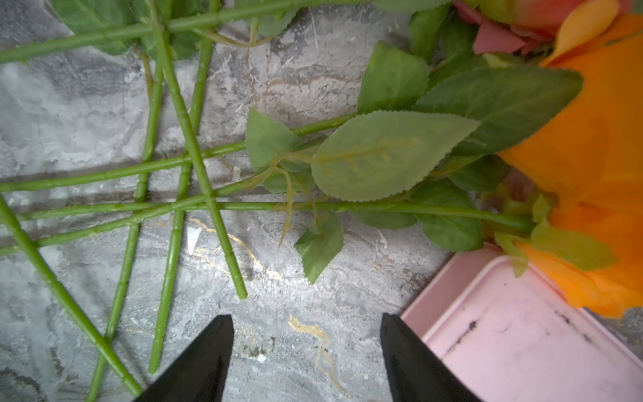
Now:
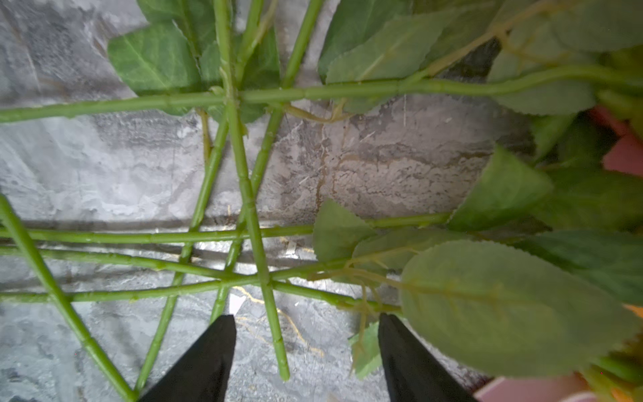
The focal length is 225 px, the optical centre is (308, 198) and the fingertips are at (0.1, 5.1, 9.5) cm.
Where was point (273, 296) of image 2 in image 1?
[219, 212]
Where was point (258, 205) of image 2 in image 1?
[202, 136]
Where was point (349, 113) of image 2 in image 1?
[264, 37]
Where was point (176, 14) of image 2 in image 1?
out of view
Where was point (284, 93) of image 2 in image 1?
[202, 18]
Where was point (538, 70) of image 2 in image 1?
out of view
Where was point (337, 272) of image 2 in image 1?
[267, 171]
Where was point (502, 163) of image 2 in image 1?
[383, 51]
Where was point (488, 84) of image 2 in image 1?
out of view
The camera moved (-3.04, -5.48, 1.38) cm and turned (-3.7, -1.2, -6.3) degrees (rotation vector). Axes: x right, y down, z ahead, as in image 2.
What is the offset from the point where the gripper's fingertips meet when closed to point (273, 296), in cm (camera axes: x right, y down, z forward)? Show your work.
Same point in image 1: (219, 212)
Lens distortion: small
Without the rotation = (219, 212) rotated by (3.7, 1.2, 6.3) degrees = (224, 188)
Shift in y = 188 - 296 = -108 px
Pixels from centre = 188 - 198 = -10 px
Depth = (focal length * move down - pixels from centre * move ahead) / shift = (225 * (-5.48) - (-10) * 1.38) / (-108) = (-1233 - (-13.8)) / (-108) = -1219.2 / (-108) = 11.3 cm
Right of the camera: about -1.8 cm
Down from the camera: about 4.6 cm
Offset = (right, down, depth) - fingertips = (-1.8, 4.6, 11.3) - (0.1, 5.1, 9.5) = (-1.9, -0.5, 1.8) cm
Is that point where the fingertips would close? no
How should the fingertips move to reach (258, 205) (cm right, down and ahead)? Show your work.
Same point in image 1: (202, 136)
Lens distortion: small
Without the rotation = (202, 136) rotated by (3.7, 1.2, 6.3) degrees = (214, 109)
Shift in y = 109 - 205 = -96 px
Pixels from centre = 109 - 198 = -89 px
Depth = (focal length * move down - pixels from centre * move ahead) / shift = (225 * (-5.48) - (-89) * 1.38) / (-96) = (-1233 - (-122.82)) / (-96) = -1110.18 / (-96) = 11.6 cm
Right of the camera = (x - centre x) * depth / focal length = (258 - 308) * 11.6 / 225 = -2.6 cm
Down from the camera = (y - centre y) * depth / focal length = (205 - 198) * 11.6 / 225 = 0.4 cm
Offset = (right, down, depth) - fingertips = (-2.6, 0.4, 11.6) - (0.1, 5.1, 9.5) = (-2.7, -4.7, 2.1) cm
Is that point where the fingertips would close? no
